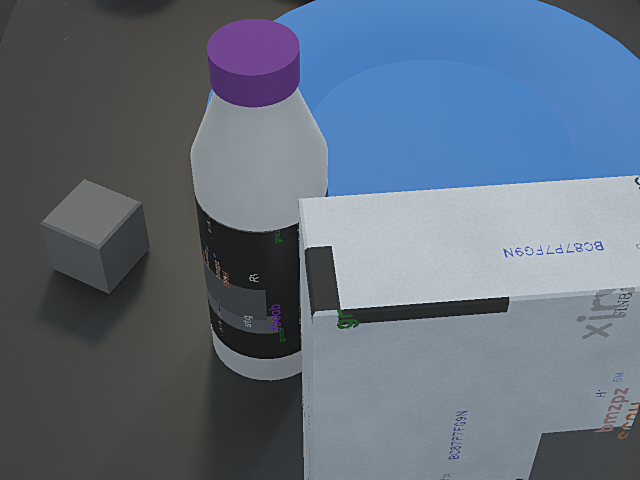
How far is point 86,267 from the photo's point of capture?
0.453 metres

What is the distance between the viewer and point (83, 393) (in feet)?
1.393

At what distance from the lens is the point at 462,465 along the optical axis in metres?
0.295

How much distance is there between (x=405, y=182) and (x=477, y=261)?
25.7 centimetres

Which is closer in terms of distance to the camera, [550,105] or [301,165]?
[301,165]

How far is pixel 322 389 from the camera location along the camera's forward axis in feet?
0.853

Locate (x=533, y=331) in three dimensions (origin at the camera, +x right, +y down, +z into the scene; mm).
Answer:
(52, 22, 251)

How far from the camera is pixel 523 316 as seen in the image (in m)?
0.246

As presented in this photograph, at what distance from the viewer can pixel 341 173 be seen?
507 mm

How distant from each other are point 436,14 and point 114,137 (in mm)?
193

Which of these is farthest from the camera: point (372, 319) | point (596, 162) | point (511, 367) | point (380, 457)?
point (596, 162)

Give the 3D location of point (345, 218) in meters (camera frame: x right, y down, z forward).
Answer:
(0.006, -0.005, 0.258)

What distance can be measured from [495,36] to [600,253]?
34.3 centimetres

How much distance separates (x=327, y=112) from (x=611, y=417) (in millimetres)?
289

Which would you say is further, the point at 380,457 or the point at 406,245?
the point at 380,457

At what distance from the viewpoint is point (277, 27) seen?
1.116 feet

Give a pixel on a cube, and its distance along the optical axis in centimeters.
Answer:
(96, 235), 44.1 centimeters

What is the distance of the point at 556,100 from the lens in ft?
1.780
